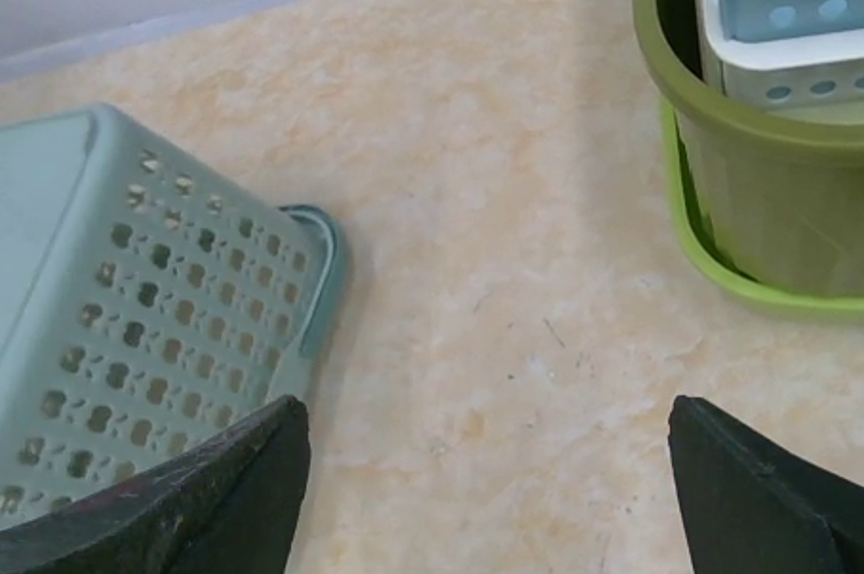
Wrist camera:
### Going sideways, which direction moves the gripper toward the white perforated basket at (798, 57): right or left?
Right.

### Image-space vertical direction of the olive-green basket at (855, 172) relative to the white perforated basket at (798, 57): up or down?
Down.

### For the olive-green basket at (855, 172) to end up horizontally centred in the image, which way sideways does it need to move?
Left.

